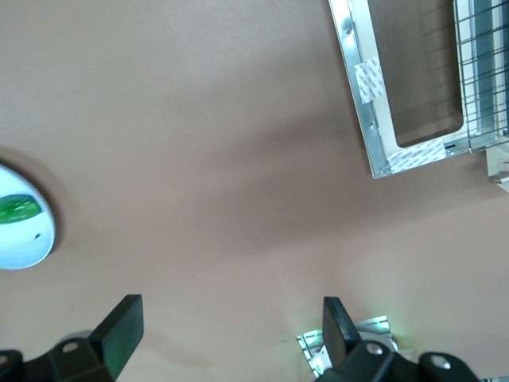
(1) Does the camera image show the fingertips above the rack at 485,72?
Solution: no
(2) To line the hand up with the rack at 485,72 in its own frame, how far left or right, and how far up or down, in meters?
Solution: 0.292 m right, 0.171 m up
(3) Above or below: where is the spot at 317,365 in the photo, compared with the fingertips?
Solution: below
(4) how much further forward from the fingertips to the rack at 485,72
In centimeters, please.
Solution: 24.9 cm
